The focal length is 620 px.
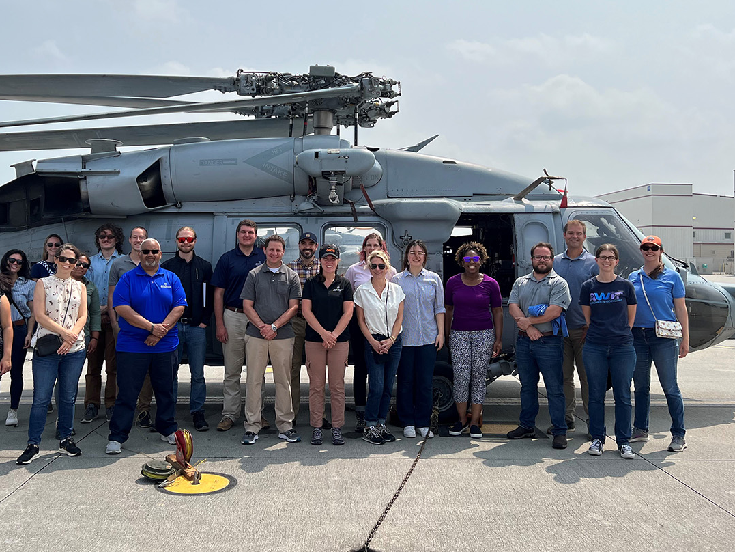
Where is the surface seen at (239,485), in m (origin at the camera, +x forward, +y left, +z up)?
(4.70, 0.98, -1.60)

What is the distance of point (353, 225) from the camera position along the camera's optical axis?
723 cm

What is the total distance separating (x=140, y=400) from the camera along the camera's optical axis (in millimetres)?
6461

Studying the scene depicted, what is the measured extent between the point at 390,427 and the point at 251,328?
6.17 ft

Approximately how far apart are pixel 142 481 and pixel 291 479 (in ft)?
3.76

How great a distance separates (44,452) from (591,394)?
5.01 meters

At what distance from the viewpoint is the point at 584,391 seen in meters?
6.60

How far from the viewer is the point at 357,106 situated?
23.7ft

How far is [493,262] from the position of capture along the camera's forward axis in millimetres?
7965

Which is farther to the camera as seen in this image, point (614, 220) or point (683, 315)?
point (614, 220)

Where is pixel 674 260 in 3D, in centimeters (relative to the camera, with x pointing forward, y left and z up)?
(770, -366, 18)

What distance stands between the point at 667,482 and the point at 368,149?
4520 mm

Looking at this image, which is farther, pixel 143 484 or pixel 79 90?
pixel 79 90

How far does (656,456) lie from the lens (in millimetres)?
5749

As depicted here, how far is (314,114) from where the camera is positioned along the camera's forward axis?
24.8 ft

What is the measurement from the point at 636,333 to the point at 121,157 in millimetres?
5876

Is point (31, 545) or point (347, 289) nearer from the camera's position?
point (31, 545)

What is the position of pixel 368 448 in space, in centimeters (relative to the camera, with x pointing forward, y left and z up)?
(577, -1, -159)

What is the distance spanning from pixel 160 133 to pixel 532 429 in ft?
19.8

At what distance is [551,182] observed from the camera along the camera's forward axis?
7841 millimetres

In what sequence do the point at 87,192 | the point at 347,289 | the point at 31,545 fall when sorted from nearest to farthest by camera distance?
the point at 31,545 < the point at 347,289 < the point at 87,192

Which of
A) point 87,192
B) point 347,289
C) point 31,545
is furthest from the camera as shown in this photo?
point 87,192

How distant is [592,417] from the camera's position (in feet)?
19.4
